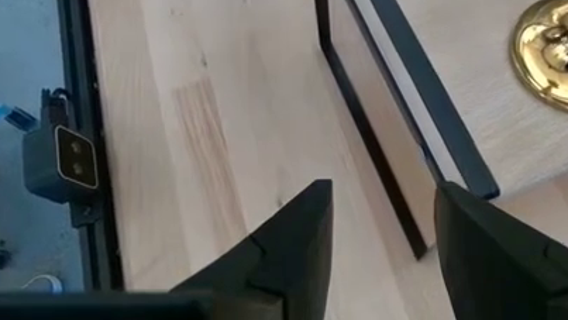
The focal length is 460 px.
**Question:** Let me know whether pixel (72, 64) is farther from the camera than 30 centimeters.
**Answer:** yes

**Question:** What's the distance from my viewpoint to pixel (313, 275)? Report lengths in cm. A rough figure will do. Tell me briefly.
**Answer:** Seen from the camera, pixel (313, 275) lies at a depth of 8 centimeters.

**Question:** quick check: pixel (470, 237) or pixel (233, 244) closer to cam? Tell me briefly.
**Answer:** Out of pixel (470, 237) and pixel (233, 244), closest to the camera is pixel (470, 237).

**Question:** Work out how far pixel (248, 269) is from the camera's viewpoint. Report lengths in cm. A rough figure will do. Tell me briefly.
**Answer:** Measured from the camera, pixel (248, 269) is 7 centimeters away.

